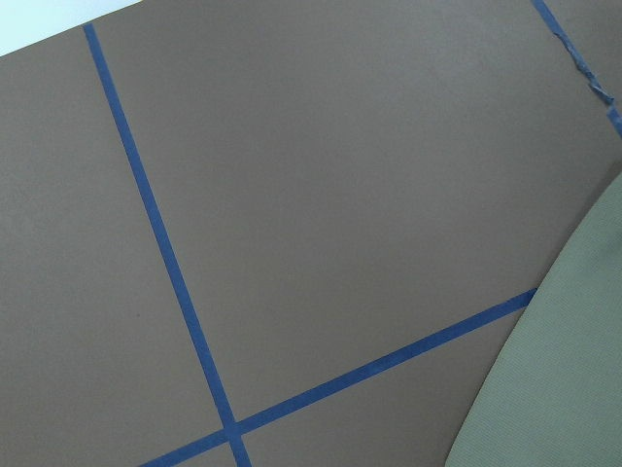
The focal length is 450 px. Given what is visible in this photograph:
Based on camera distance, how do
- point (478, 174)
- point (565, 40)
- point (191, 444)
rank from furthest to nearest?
1. point (565, 40)
2. point (478, 174)
3. point (191, 444)

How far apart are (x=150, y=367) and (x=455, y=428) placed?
0.240 metres

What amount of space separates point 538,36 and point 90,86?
0.416m

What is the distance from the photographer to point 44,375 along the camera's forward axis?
36.0 centimetres

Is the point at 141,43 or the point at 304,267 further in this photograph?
the point at 141,43

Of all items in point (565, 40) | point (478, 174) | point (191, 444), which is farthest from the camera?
point (565, 40)

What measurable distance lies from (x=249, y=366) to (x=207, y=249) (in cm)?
10.2

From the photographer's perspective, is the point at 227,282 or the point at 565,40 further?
the point at 565,40

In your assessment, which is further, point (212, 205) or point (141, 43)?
point (141, 43)

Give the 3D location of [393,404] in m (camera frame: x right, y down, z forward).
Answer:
(0.062, 0.128, 0.346)

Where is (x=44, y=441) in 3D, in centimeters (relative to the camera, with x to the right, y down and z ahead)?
(-20.7, 15.9, 34.8)

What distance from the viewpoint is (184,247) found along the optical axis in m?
0.380

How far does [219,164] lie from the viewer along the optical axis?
396 mm

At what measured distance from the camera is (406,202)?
382mm

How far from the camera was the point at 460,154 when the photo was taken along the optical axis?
0.390 meters

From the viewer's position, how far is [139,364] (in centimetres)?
35.9

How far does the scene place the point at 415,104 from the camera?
1.321 feet

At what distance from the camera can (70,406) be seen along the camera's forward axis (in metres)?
0.354

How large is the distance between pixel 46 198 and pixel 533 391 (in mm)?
430

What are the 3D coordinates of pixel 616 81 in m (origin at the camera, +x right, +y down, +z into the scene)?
(0.272, -0.138, 0.401)

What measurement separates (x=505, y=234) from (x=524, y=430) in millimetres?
150

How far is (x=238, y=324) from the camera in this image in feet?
1.194

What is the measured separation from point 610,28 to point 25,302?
57.0 centimetres
